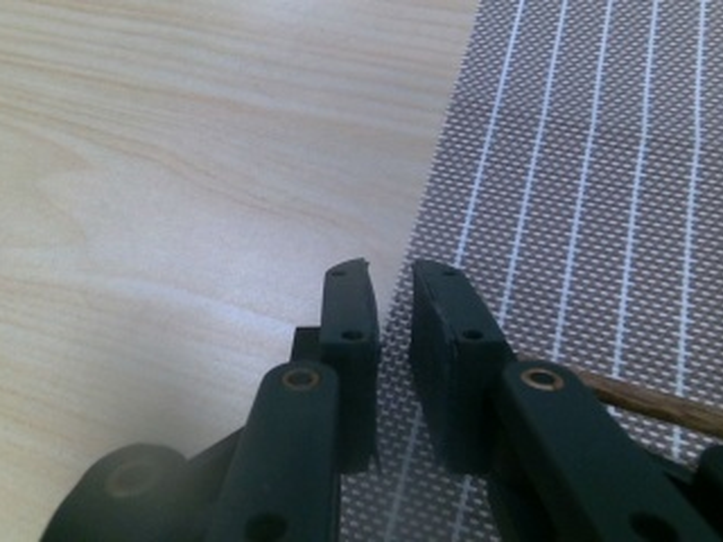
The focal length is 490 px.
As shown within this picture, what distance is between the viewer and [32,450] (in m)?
0.111

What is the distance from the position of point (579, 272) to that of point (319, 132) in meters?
0.079

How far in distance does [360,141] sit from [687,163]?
85 mm

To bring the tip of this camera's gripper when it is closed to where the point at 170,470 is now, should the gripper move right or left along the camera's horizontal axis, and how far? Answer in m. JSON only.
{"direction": "left", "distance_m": 0.027}

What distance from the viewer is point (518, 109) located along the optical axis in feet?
0.451

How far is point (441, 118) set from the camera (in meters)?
0.140

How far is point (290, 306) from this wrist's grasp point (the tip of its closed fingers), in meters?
0.024

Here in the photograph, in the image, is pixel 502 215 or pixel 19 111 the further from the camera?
pixel 19 111

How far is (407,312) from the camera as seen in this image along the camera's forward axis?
0.329 feet

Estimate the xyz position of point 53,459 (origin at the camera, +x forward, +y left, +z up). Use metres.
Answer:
(0.110, 0.071, -0.043)

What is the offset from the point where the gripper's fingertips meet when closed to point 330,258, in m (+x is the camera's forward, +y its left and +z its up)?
(0.012, 0.013, 0.010)

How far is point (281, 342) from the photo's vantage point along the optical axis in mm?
117

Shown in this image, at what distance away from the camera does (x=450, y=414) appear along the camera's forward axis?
7.6 cm

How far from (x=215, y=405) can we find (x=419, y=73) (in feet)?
0.357

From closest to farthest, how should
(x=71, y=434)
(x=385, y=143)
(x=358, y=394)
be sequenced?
(x=358, y=394), (x=71, y=434), (x=385, y=143)

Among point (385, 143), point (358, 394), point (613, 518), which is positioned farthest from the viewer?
point (385, 143)

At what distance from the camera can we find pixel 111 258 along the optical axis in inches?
5.09

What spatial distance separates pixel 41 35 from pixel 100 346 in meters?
0.120

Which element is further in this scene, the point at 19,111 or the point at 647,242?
the point at 19,111

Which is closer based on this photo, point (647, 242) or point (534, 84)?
point (647, 242)

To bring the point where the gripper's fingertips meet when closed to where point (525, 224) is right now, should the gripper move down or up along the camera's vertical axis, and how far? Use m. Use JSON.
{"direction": "up", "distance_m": 0.018}

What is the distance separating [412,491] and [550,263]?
0.061m

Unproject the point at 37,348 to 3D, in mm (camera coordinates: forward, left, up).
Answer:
(120, 82, -20)

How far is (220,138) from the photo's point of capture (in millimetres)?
142

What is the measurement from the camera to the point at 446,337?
0.248 feet

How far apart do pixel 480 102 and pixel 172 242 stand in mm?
94

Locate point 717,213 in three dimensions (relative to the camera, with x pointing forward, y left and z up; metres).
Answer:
(0.121, -0.087, 0.014)
